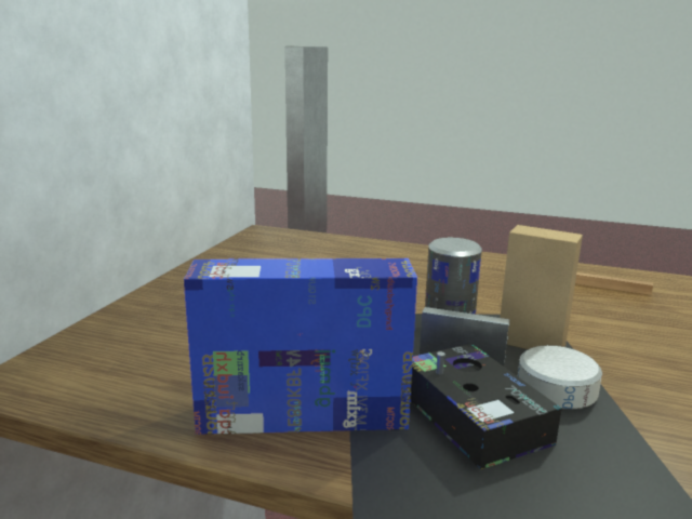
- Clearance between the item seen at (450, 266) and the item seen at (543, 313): 3.1 cm
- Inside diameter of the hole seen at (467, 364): 3.1 cm
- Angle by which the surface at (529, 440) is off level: 90 degrees
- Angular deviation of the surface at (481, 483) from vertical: 90 degrees
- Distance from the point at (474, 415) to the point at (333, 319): 15.4 cm
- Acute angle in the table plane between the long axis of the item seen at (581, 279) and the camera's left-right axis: 23 degrees
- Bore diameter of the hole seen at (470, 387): 1.6 cm
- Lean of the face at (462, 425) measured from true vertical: 0 degrees
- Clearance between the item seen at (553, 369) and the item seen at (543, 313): 3.8 cm
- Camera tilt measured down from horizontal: 19 degrees
